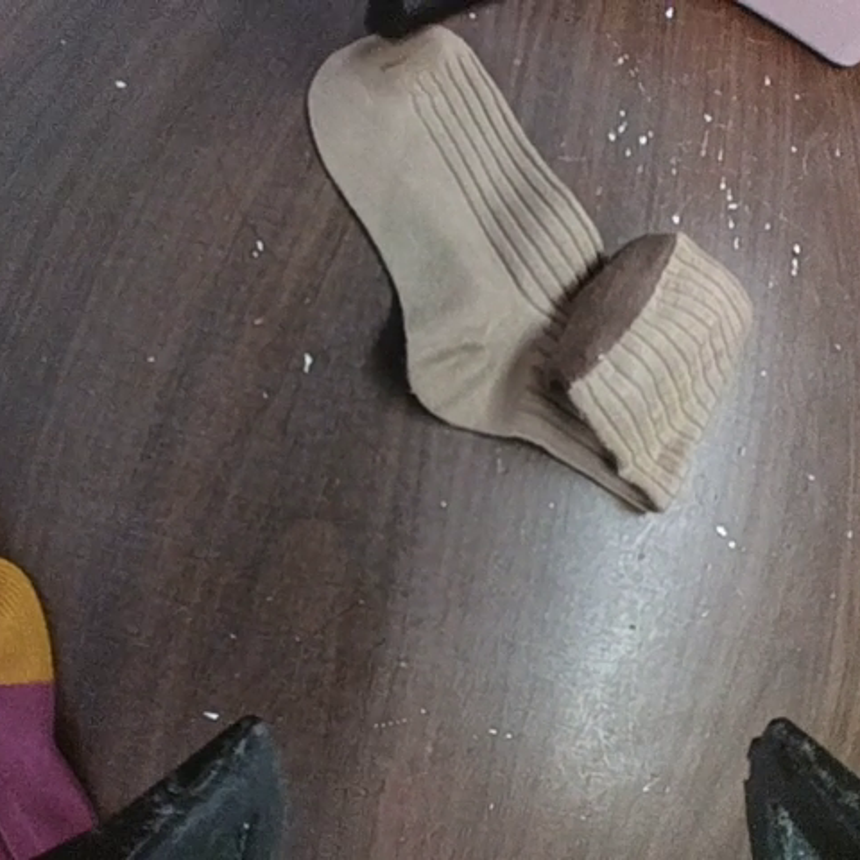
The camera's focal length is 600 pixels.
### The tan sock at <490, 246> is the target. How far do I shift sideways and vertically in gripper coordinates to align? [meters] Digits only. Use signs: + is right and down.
(-0.01, -0.07)

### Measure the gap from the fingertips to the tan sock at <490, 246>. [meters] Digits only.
0.17

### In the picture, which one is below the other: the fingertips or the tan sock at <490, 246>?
the fingertips

